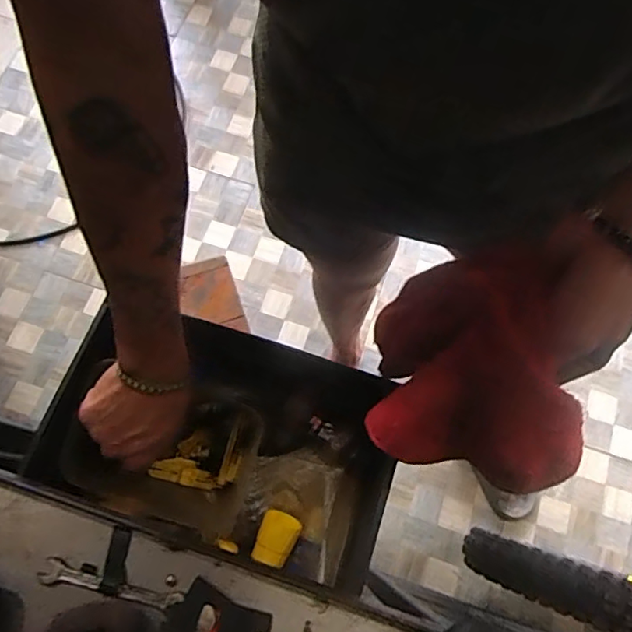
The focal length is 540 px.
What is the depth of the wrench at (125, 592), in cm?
33.0
